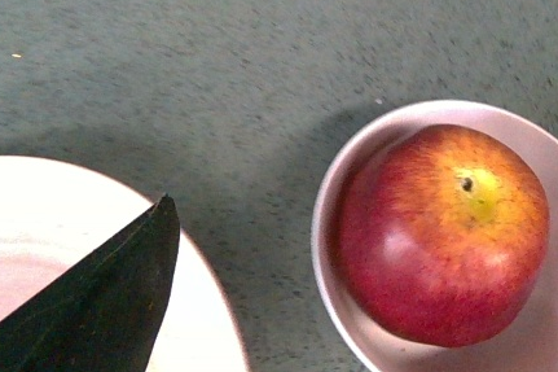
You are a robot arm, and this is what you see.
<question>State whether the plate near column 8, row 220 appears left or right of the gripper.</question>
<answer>Confirmed: left.</answer>
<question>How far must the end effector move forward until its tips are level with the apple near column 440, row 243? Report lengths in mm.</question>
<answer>Something like 50 millimetres.</answer>
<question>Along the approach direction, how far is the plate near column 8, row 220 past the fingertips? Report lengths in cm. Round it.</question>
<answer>9 centimetres.</answer>
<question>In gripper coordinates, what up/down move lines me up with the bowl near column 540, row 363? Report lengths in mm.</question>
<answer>The gripper's vertical error to the bowl near column 540, row 363, expressed in its own frame, is 102 millimetres down.</answer>
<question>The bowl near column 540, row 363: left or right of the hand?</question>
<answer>Right, as far as I can tell.</answer>
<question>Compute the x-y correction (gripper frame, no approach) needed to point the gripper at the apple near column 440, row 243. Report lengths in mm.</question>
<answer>It's 27 millimetres to the right and 55 millimetres down.</answer>
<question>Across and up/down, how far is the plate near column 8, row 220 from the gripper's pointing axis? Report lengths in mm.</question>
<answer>The in-plane displacement from the gripper axis to the plate near column 8, row 220 amounts to 152 millimetres to the left and 85 millimetres down.</answer>
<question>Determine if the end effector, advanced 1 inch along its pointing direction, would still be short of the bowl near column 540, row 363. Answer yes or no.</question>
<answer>yes</answer>
